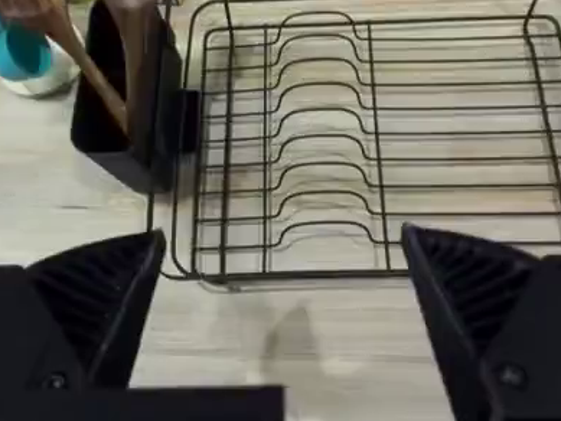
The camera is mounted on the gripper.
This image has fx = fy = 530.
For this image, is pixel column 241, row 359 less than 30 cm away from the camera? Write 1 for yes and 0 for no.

0

